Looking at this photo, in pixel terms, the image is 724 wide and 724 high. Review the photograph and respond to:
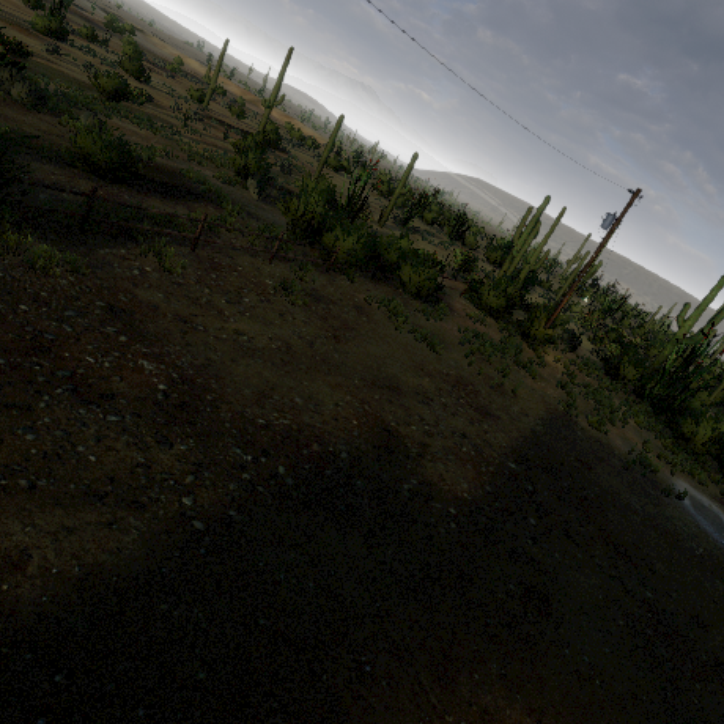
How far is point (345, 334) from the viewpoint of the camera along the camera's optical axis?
12.9m

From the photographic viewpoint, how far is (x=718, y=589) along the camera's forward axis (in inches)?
397

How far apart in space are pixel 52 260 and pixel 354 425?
18.4 ft

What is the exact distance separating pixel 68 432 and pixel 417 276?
14.5m

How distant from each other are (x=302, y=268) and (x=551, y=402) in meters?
9.58

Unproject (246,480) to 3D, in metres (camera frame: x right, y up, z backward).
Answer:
(-1.36, -1.43, -6.16)

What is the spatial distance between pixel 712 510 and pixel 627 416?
5.55 m

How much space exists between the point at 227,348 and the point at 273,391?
1339 millimetres

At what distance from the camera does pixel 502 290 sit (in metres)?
23.6

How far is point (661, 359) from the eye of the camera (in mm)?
25637

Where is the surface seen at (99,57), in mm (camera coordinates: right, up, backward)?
(-24327, 28618, -50658)

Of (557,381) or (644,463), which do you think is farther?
(557,381)

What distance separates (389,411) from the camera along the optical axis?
32.7ft

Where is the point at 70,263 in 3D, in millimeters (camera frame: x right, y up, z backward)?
(-5074, 1722, -9438)

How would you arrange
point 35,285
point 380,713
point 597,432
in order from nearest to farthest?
1. point 380,713
2. point 35,285
3. point 597,432

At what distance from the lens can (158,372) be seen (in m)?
7.52

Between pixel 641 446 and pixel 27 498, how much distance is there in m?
18.9

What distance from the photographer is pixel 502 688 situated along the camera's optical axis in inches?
204

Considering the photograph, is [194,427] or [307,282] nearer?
[194,427]

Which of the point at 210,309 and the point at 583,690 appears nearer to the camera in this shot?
the point at 583,690

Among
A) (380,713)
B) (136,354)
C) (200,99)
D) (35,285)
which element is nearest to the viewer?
(380,713)

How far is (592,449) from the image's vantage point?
576 inches

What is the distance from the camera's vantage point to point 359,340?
42.6ft
